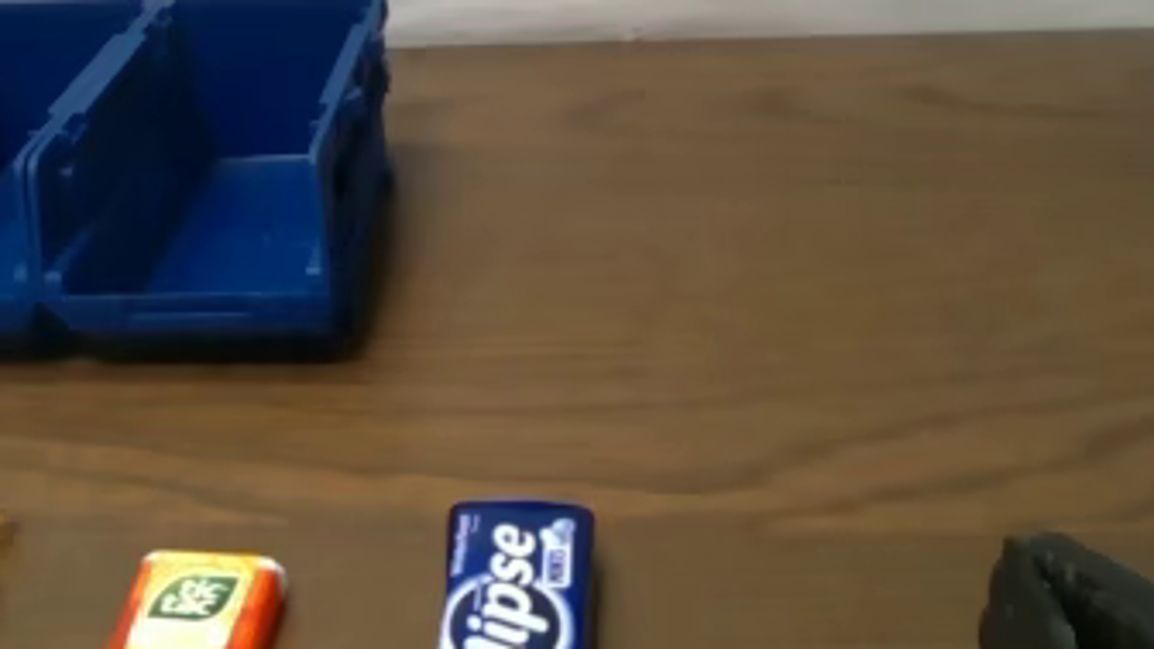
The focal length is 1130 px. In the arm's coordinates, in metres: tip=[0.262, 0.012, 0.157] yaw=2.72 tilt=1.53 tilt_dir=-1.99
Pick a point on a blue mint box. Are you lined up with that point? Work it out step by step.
Blue mint box: pixel (516, 640)
Where the gripper would land if it went straight down: below the image
Gap right in the image ~ -0.003 m
Gap up in the image ~ 0.094 m
Image right, in the arm's axes = (cos(yaw), sin(yaw)) = (cos(2.72), sin(2.72)) = (-0.912, 0.409)
Image up, in the arm's axes = (-sin(yaw), cos(yaw)) = (-0.409, -0.912)
Move = gap right * image right + gap up * image up = -0.003 * (-0.912, 0.409) + 0.094 * (-0.409, -0.912) = (-0.036, -0.087) m
New position = tip + move = (0.262, 0.012) + (-0.036, -0.087) = (0.226, -0.075) m
Length of the move = sqrt((-0.036)**2 + (-0.087)**2) = 0.094 m
Lined up (within 0.02 m)? 0.094 >= 0.02, so no
